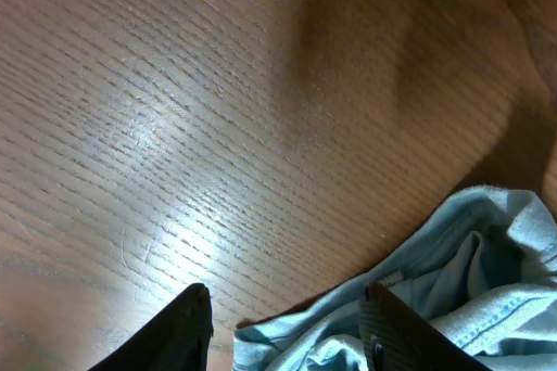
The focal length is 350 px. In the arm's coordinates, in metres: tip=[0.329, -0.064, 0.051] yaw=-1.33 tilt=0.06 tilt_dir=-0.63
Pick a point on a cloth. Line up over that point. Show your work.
Cloth: pixel (489, 271)
Going straight down, the gripper lands at: (277, 196)
Error right in the image ≈ 0.092 m
Error up in the image ≈ -0.030 m
Image right, in the arm's axes = (cos(yaw), sin(yaw)) = (cos(-1.33), sin(-1.33)) = (0.238, -0.971)
Image up, in the arm's axes = (-sin(yaw), cos(yaw)) = (0.971, 0.238)
Move = error right × image right + error up × image up = 0.092 × (0.238, -0.971) + (-0.030) × (0.971, 0.238) = (-0.007, -0.096) m
New position = tip + move = (0.329, -0.064) + (-0.007, -0.096) = (0.322, -0.160) m
Length of the move = √((-0.007)² + (-0.096)²) = 0.096 m
Lined up before moving (within 0.02 m)? 0.096 ≥ 0.02, so no
